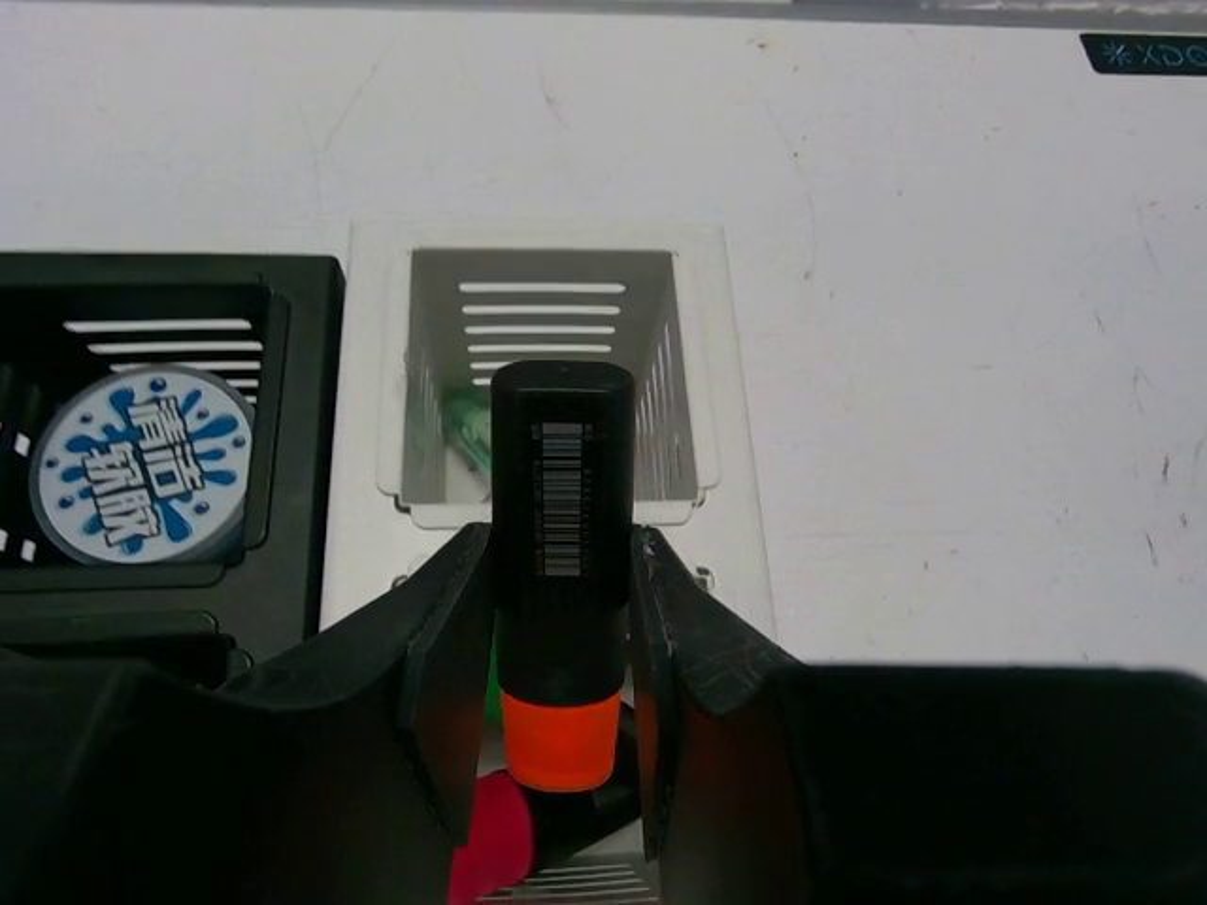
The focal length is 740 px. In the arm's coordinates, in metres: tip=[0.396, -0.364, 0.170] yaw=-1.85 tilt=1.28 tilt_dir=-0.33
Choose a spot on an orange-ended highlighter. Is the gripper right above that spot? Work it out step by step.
Orange-ended highlighter: pixel (561, 494)
Where the gripper would land: (562, 542)
Gap right in the image: about -0.003 m
Gap up in the image: about 0.002 m
Image right, in the arm's axes = (cos(yaw), sin(yaw)) = (cos(-1.85), sin(-1.85)) = (-0.276, -0.961)
Image up, in the arm's axes = (-sin(yaw), cos(yaw)) = (0.961, -0.276)
Move = gap right * image right + gap up * image up = -0.003 * (-0.276, -0.961) + 0.002 * (0.961, -0.276) = (0.003, 0.002) m
New position = tip + move = (0.396, -0.364) + (0.003, 0.002) = (0.399, -0.362) m
Distance to move = sqrt(0.003^2 + 0.002^2) = 0.004 m
Lined up (within 0.02 m)? 0.004 < 0.02, so yes
